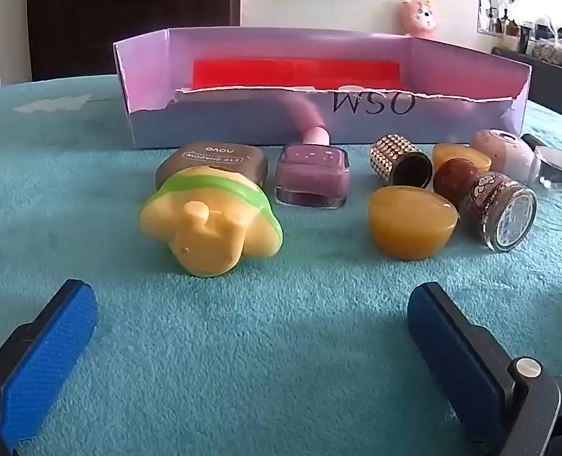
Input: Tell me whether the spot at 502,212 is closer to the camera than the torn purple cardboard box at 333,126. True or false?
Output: true
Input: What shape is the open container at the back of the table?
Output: It is rectangular, like a shallow box with low sides.
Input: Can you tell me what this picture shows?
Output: It shows a gripper's two blue-padded fingers reaching over a teal surface with a small toy, some little bottles and other small items, and a torn purple box behind them.
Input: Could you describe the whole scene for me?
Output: A teal cloth-like surface holds a yellowish toy figure with a green band, a purple bottle, and a cluster of small orange, brown and glittery items on the right. Behind them sits an open purple box with a torn edge and something red inside. Two dark gripper fingers with blue pads come in from the bottom corners.
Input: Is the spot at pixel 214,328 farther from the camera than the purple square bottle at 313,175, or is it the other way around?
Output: purple square bottle at 313,175
